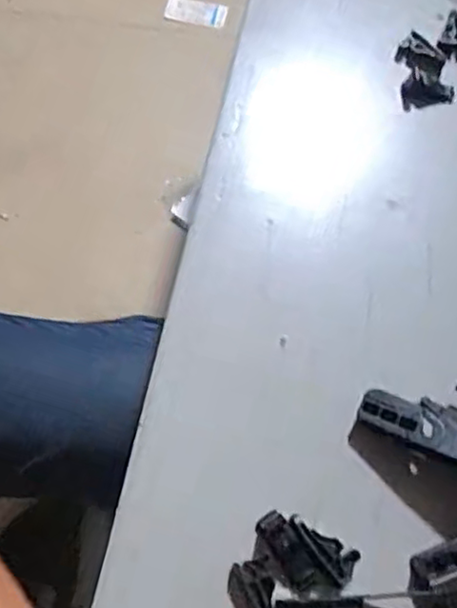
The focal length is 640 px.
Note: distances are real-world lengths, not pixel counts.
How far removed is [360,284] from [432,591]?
16.3 centimetres

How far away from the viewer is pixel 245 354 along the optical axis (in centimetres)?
38.8

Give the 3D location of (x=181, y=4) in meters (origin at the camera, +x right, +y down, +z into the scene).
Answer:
(-0.086, -0.549, 1.104)

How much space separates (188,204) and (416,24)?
575mm

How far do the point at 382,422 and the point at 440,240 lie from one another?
0.425ft

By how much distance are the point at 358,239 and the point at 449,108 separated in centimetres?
9.6

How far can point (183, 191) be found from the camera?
37.24 inches

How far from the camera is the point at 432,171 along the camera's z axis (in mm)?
369

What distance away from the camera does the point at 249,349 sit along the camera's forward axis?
1.269ft

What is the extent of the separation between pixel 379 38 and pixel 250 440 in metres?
0.258

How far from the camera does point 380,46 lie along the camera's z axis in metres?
0.386

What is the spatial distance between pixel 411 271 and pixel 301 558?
0.564ft

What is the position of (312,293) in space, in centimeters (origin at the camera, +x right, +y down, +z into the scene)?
(5.0, -0.7, 38.3)

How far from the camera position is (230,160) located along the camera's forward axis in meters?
0.364

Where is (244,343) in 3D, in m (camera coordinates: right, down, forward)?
(0.009, 0.022, 0.387)

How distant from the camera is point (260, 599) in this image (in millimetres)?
261

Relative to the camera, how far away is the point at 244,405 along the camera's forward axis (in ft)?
1.261

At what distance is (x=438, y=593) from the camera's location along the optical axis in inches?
10.41
